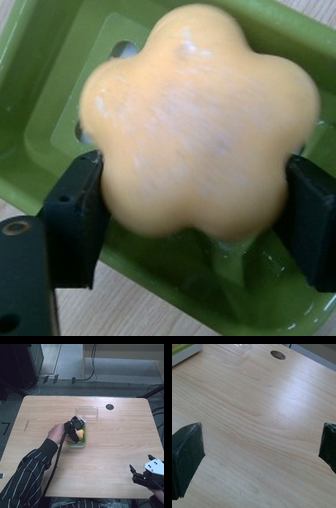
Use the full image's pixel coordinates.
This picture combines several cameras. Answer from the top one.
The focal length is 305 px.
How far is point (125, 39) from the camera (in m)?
0.12
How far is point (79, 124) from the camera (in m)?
0.13
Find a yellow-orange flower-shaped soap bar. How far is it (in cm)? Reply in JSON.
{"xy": [200, 118], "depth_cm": 7.3}
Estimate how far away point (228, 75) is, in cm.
7.3
